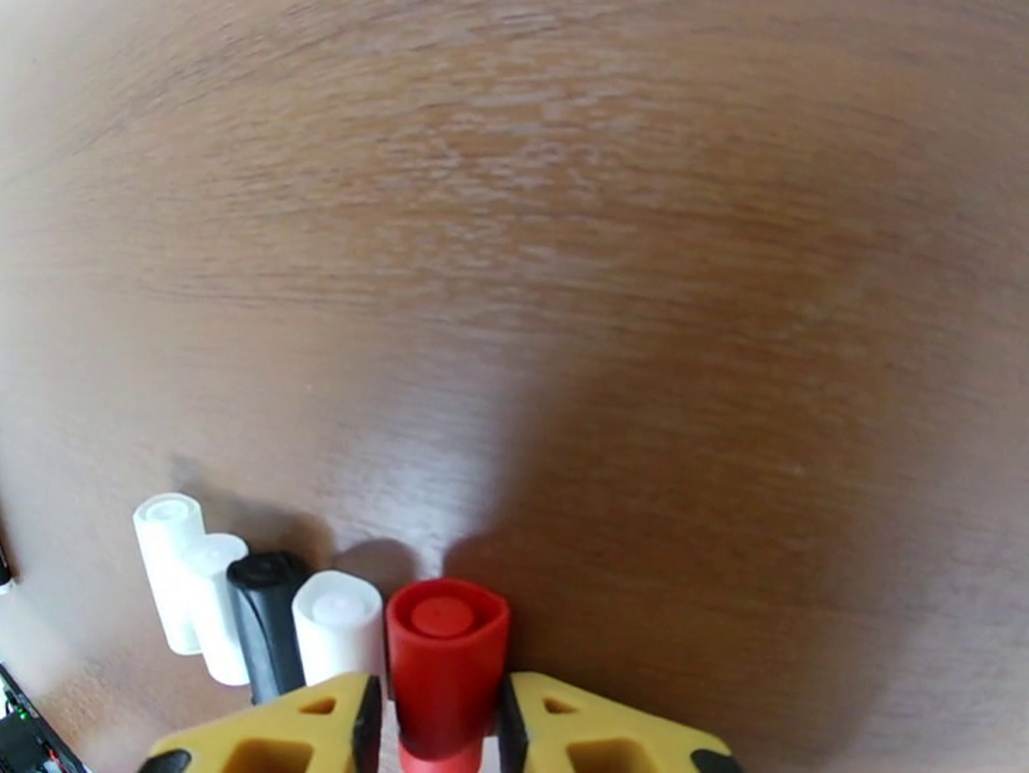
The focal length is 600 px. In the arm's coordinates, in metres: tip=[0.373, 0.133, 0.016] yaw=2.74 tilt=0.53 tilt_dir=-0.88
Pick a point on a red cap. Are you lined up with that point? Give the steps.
Red cap: pixel (447, 654)
Going straight down, the gripper lands at: (469, 682)
Gap right in the image ≈ 0.002 m
Gap up in the image ≈ 0.016 m
Image right, in the arm's axes = (cos(yaw), sin(yaw)) = (cos(2.74), sin(2.74)) = (-0.920, 0.391)
Image up, in the arm's axes = (-sin(yaw), cos(yaw)) = (-0.391, -0.920)
Move = gap right * image right + gap up * image up = 0.002 * (-0.920, 0.391) + 0.016 * (-0.391, -0.920) = (-0.008, -0.014) m
Target = tip + move = (0.373, 0.133) + (-0.008, -0.014) = (0.365, 0.119) m
Length of the move = sqrt((-0.008)^2 + (-0.014)^2) = 0.016 m
Lined up (within 0.02 m)? 0.016 < 0.02, so yes
